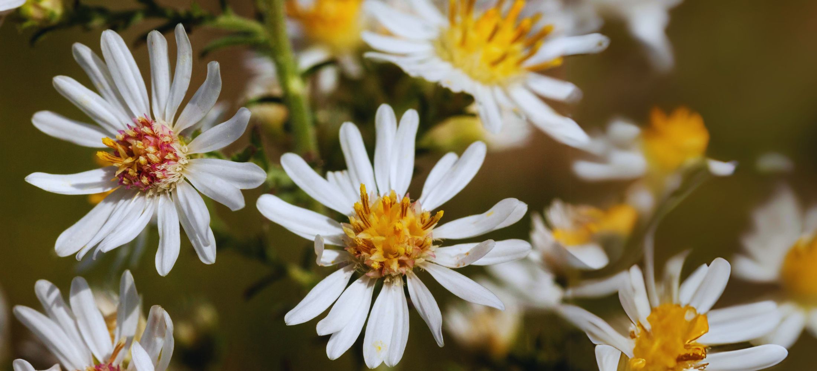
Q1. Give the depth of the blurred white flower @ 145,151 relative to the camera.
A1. approximately 0.05 m

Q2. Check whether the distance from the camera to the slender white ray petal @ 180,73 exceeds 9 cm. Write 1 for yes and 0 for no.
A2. 0

